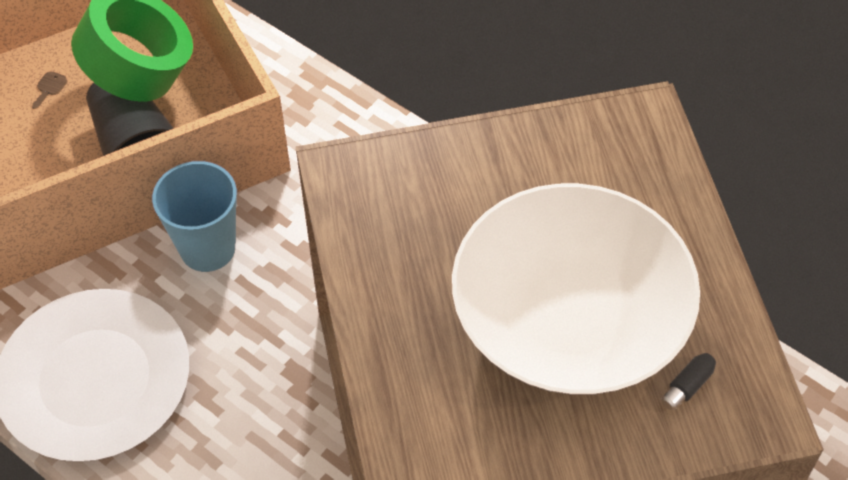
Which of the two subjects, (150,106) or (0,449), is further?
(0,449)

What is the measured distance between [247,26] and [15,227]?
1.255 ft

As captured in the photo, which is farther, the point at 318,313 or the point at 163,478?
the point at 318,313

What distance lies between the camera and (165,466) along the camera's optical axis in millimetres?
1235

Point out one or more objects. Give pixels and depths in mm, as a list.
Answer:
- cup [199, 205]: 1351 mm
- plate [92, 374]: 1283 mm

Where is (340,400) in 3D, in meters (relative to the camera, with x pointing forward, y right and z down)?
(1.265, -0.077, 0.148)

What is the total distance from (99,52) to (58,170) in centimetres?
15.0

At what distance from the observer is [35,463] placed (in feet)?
4.07

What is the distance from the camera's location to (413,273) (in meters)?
1.04

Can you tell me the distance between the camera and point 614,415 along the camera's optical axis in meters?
0.97

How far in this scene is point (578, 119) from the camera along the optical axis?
1.12 meters

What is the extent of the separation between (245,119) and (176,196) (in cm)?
10.0

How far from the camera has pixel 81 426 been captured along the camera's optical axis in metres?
1.25

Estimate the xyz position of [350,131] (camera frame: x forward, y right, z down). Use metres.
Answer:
(1.445, -0.077, -0.114)

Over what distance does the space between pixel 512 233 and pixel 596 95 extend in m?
0.17

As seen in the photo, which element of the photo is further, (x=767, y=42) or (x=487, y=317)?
(x=767, y=42)

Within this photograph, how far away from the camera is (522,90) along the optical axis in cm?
247.2

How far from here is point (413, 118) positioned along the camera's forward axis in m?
1.46
